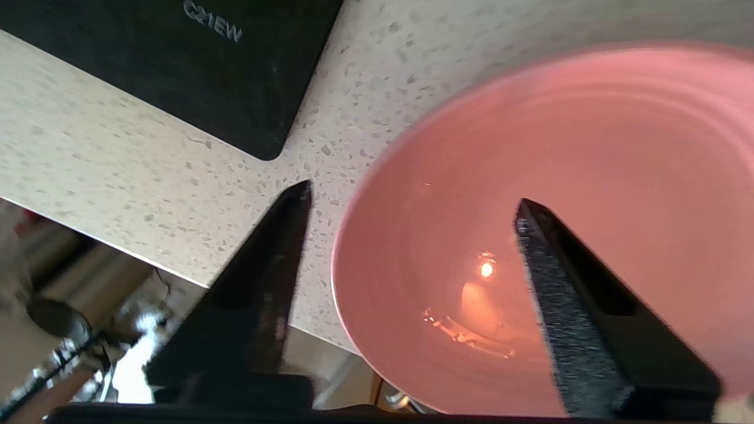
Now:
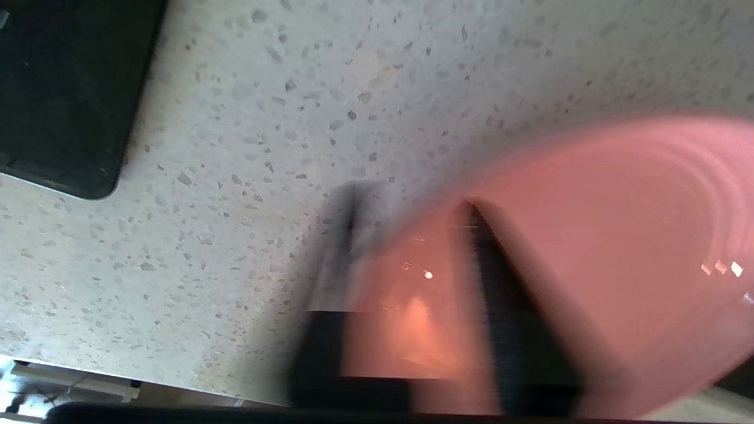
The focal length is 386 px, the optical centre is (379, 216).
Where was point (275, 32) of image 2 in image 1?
[404, 38]
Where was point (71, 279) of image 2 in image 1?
[238, 223]
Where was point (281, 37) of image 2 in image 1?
[409, 43]
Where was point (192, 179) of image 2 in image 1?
[332, 151]
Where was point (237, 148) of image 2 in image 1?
[367, 127]
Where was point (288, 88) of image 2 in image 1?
[410, 82]
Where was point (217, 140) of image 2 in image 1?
[353, 121]
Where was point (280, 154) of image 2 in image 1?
[398, 134]
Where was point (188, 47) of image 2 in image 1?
[343, 51]
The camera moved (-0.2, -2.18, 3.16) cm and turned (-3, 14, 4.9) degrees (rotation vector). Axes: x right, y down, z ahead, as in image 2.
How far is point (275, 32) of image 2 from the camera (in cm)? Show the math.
Same point in image 1: (404, 38)
Lens distortion: small
With the camera's turn undone = (404, 38) rotated by (3, -14, -4.9) degrees = (291, 12)
Shift in y = 12 − 32 = -20 px
Pixels from centre = 12 − 216 = -204 px
Depth = (focal length × move down − pixels from centre × move ahead) / shift = (386 × (-2.18) − (-204) × 3.16) / (-20) = (-841.48 − (-644.64)) / (-20) = -196.84 / (-20) = 9.8 cm
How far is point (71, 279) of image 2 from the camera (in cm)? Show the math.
Same point in image 1: (238, 223)
Lens distortion: small
With the camera's turn undone = (238, 223) rotated by (3, -14, -4.9) degrees = (119, 220)
Shift in y = 220 − 279 = -59 px
Pixels from centre = 220 − 216 = 4 px
Depth = (focal length × move down − pixels from centre × move ahead) / shift = (386 × (-2.18) − 4 × 3.16) / (-59) = (-841.48 − 12.64) / (-59) = -854.12 / (-59) = 14.5 cm
